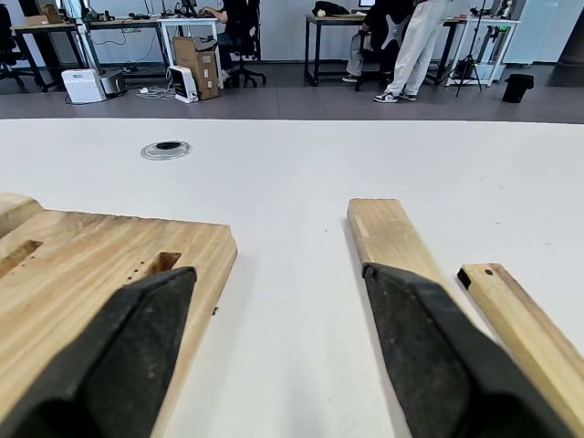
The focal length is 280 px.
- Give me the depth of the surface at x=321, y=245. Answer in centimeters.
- 19.6 centimeters
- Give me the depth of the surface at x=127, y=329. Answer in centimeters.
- 6.1 centimeters
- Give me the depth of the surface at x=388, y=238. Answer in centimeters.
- 18.2 centimeters
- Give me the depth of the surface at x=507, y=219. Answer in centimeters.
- 22.6 centimeters
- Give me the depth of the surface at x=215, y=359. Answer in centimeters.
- 13.4 centimeters
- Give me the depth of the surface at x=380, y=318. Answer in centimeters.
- 8.7 centimeters
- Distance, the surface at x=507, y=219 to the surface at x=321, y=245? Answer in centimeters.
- 16.0 centimeters
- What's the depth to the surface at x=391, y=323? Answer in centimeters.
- 8.0 centimeters
